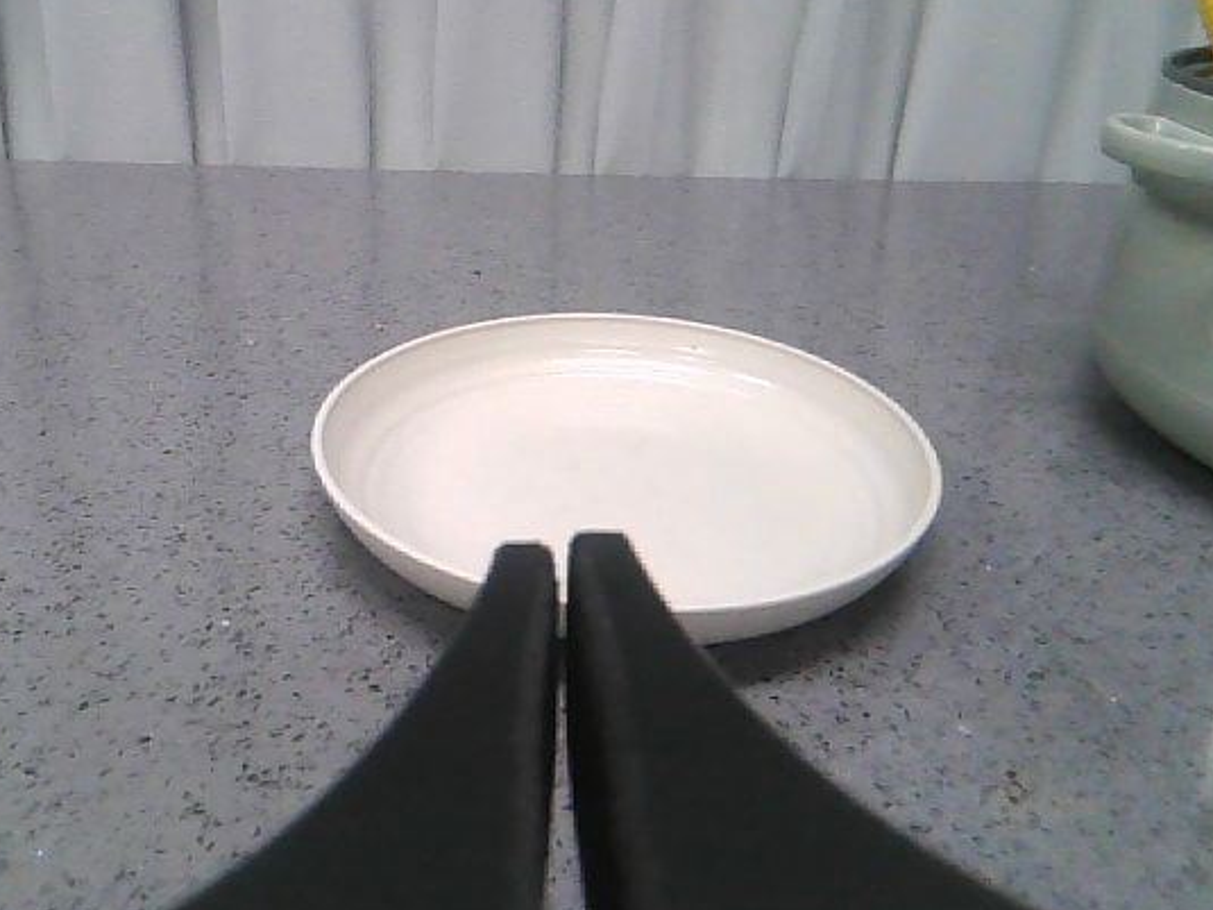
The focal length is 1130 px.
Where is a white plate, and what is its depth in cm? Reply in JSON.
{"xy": [624, 457], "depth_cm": 39.0}
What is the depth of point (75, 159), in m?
0.771
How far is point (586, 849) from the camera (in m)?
0.100
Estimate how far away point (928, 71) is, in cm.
78.7
